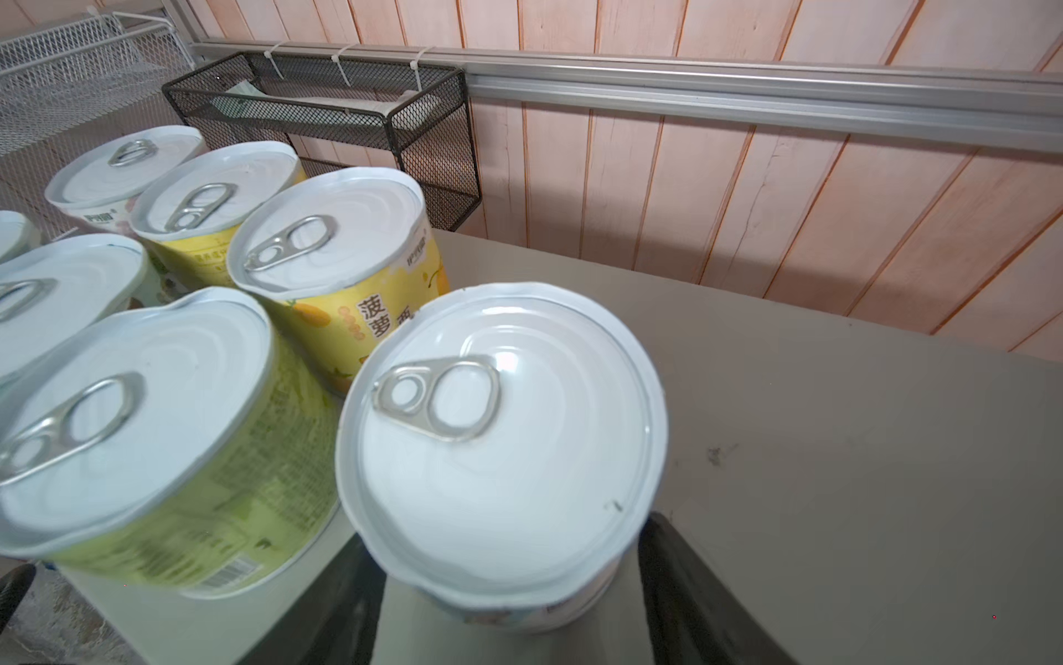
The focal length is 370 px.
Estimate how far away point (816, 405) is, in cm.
14.1
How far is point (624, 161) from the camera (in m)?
0.384
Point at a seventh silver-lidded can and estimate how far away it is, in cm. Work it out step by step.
Pixel: (505, 438)
Opposite edges: (362, 371), (645, 520)
Size in the image = √((645 − 362)² + (520 − 371)²) = 320 px
Actual size ≈ 6.9 cm
Depth = focal length × actual size ÷ size in the image = 370 × 6.9 ÷ 320 = 8.0 cm
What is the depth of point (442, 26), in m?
0.380
